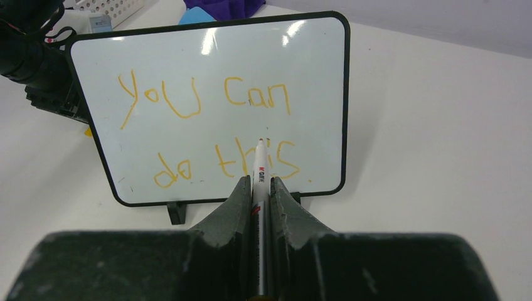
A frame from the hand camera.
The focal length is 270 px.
What's the distance to the marker located at 259,244 from the camera position?
A. 0.136 meters B. 0.192 meters C. 0.095 meters D. 0.273 meters
Answer:
C.
Not the length, the width: how wide is the board?
A. 0.107 meters B. 0.728 meters C. 0.203 meters D. 0.384 meters
Answer:
C.
The board — real length?
A. 0.570 meters B. 0.154 meters C. 0.296 meters
Answer:
C.
